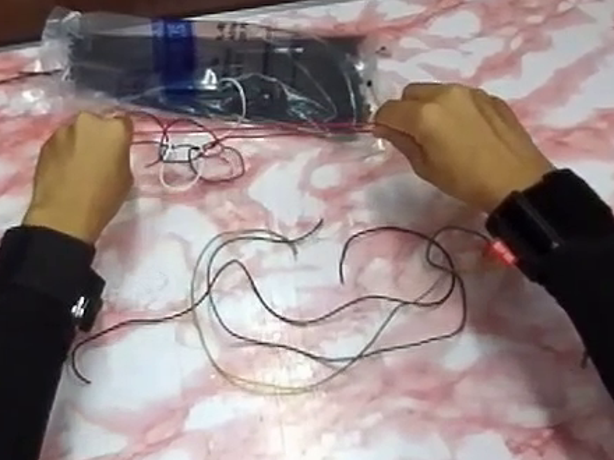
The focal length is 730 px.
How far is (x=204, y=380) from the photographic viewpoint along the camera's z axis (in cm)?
61.2

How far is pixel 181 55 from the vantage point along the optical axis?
727 mm

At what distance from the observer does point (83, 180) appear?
0.547m

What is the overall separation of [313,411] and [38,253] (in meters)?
0.252

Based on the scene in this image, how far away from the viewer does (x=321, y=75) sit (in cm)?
72.3

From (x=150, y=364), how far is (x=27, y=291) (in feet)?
0.507

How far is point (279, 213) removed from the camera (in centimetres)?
69.5

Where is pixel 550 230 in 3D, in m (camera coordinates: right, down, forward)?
(0.159, -0.002, 0.528)

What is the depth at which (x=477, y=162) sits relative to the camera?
1.825 feet

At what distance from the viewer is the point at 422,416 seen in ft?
2.006

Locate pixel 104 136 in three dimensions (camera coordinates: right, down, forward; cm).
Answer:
(-15.9, -7.3, 55.9)

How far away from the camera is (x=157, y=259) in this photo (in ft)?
2.168

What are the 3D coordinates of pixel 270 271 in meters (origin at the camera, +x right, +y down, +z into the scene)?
(-0.034, 0.036, 0.663)

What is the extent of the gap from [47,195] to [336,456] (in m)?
0.299

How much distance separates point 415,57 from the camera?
79.7cm
